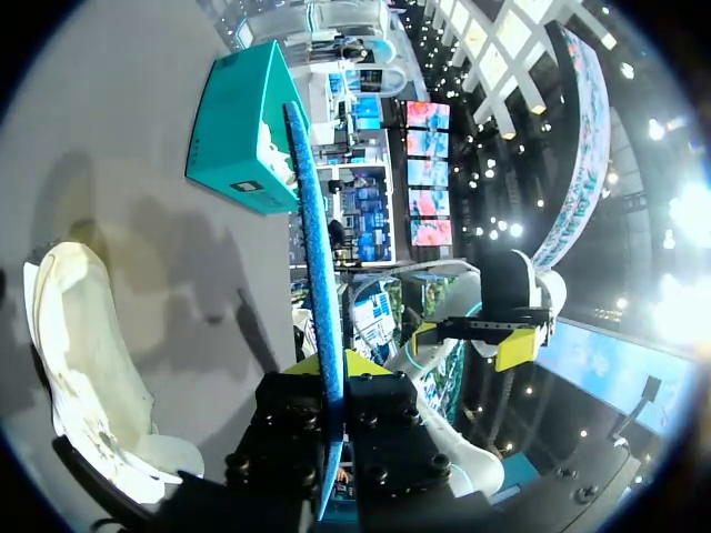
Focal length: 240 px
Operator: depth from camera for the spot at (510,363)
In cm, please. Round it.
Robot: 13 centimeters
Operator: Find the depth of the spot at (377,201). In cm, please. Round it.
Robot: 632 centimeters
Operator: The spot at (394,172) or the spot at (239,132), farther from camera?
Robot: The spot at (394,172)
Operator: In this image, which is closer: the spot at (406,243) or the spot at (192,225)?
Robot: The spot at (192,225)
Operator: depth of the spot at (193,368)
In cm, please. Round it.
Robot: 30 centimeters
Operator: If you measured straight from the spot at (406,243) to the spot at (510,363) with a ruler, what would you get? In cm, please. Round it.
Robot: 645 centimeters
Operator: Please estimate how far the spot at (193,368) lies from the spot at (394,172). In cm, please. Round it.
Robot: 675 centimeters
